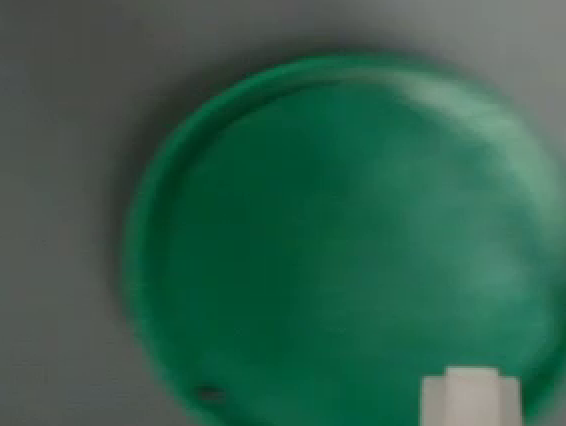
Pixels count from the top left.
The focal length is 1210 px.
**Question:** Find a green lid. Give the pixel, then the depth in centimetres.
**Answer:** (361, 255), 22.8 cm

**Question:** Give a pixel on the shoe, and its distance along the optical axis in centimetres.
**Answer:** No shoe in this image.

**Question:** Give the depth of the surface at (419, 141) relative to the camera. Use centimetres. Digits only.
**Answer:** 22.0

